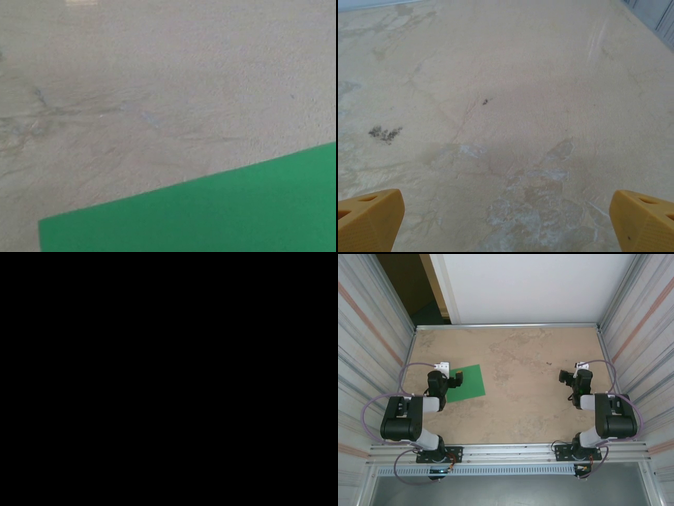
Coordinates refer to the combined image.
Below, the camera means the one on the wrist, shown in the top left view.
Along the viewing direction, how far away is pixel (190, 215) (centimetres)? The estimated depth of pixel (190, 215) from the camera is 17.7 centimetres.
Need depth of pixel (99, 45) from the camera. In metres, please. Pixel (99, 45) sits 0.245 metres from the camera.
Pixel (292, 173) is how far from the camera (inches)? The distance from the camera to pixel (292, 173) is 7.4 inches.
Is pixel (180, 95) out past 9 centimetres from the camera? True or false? true
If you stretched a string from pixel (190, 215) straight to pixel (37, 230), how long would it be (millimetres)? The distance from pixel (190, 215) to pixel (37, 230) is 67 millimetres.
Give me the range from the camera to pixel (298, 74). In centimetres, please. The camera is separated from pixel (298, 74) by 22.7 centimetres.
